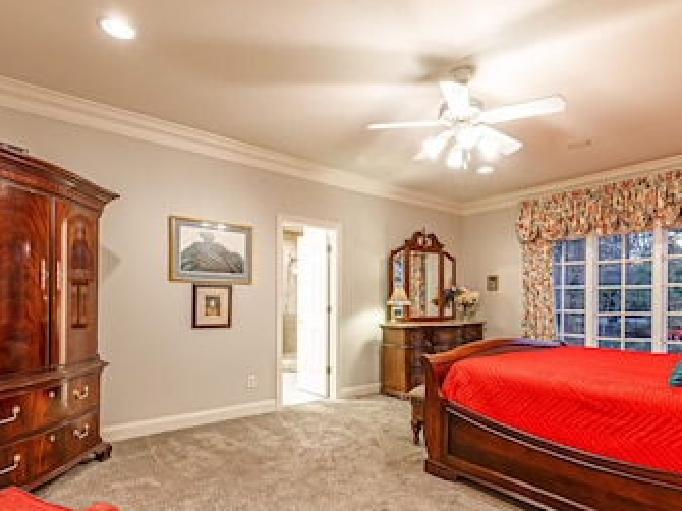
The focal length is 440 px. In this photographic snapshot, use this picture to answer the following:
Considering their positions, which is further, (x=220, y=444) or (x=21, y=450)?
(x=220, y=444)

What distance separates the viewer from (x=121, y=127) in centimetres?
381

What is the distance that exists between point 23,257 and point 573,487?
3.25m

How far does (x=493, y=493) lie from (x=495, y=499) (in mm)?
63

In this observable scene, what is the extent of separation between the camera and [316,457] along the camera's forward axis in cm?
317

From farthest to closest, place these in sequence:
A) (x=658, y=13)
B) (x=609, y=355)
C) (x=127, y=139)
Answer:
1. (x=127, y=139)
2. (x=609, y=355)
3. (x=658, y=13)

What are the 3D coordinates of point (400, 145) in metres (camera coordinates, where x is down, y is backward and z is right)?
(-1.00, -4.21, 0.59)

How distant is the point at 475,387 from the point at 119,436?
2837mm

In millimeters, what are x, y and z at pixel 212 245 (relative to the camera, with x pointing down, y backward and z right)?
(-61, -4202, -1144)

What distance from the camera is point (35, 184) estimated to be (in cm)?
277

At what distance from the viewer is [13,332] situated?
2586 millimetres

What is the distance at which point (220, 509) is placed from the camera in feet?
7.86

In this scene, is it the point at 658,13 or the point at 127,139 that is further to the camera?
the point at 127,139

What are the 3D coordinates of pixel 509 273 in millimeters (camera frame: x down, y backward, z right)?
(274, -5704, 2282)

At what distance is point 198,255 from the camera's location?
4109 mm

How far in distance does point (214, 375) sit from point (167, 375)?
426 mm

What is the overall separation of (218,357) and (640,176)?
15.3ft

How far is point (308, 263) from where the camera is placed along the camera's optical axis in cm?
550

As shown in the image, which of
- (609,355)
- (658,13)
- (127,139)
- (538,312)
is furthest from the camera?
(538,312)

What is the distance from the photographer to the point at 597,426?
6.59ft

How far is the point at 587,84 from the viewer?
2.97 m

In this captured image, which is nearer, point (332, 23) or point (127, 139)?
point (332, 23)

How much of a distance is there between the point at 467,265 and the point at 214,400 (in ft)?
12.8
